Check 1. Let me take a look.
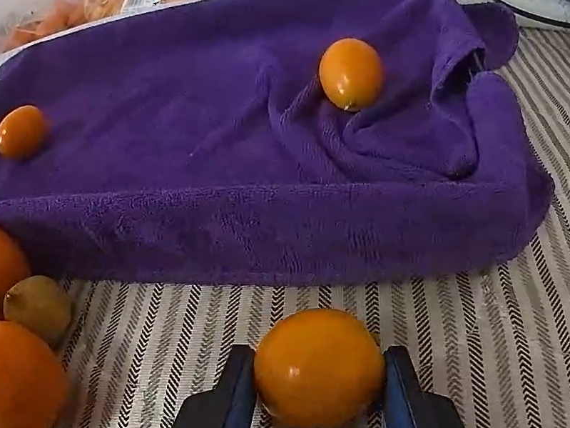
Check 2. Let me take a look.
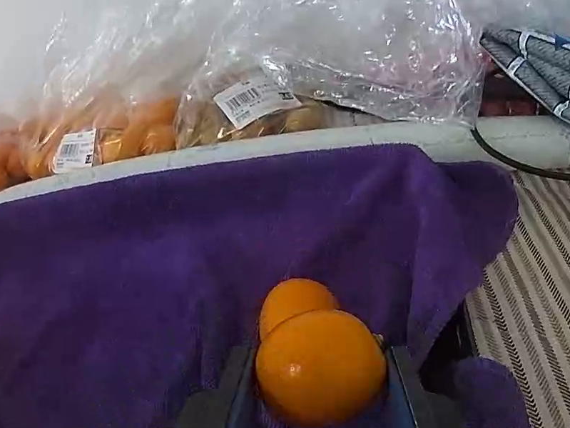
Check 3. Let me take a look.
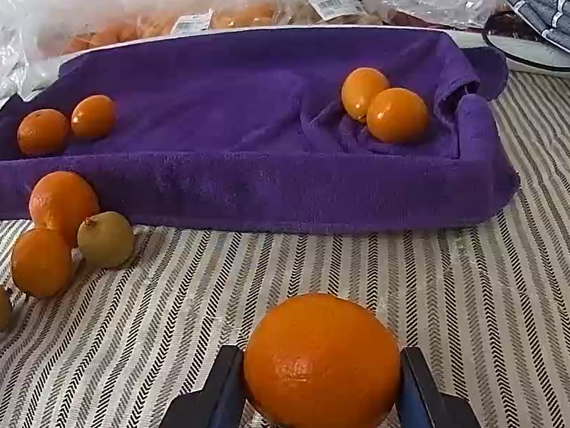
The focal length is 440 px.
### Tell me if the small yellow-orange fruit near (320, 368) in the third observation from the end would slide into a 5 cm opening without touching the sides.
yes

